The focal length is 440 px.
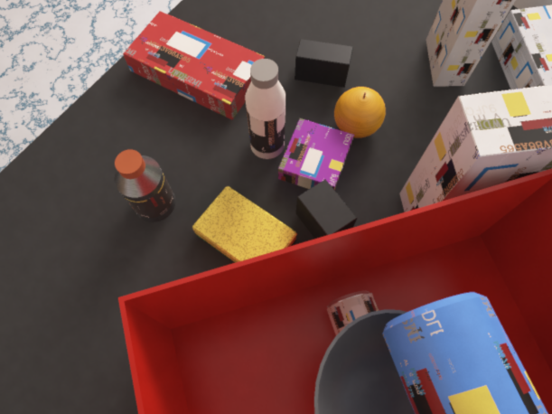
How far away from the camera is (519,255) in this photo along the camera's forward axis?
0.485 metres

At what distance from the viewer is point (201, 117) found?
62.5cm

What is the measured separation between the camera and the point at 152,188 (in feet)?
1.614

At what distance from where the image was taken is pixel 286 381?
1.577ft

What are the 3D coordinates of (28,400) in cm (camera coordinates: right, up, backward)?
(-28.1, -22.0, -47.5)

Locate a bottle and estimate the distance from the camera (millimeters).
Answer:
(144, 186), 486 millimeters

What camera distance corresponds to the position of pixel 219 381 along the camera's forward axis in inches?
18.93

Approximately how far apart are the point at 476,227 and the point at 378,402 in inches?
8.86

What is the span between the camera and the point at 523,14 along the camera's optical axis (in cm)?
61.5

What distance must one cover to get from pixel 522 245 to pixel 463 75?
265 mm

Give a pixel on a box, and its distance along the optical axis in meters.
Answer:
(322, 62), 0.605 meters

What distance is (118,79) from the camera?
653 millimetres

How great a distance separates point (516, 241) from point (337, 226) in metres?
0.190

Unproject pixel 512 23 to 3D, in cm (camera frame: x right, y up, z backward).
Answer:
(31.9, 24.7, -61.8)

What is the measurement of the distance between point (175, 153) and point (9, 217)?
23.6cm

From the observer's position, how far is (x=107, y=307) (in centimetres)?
51.6
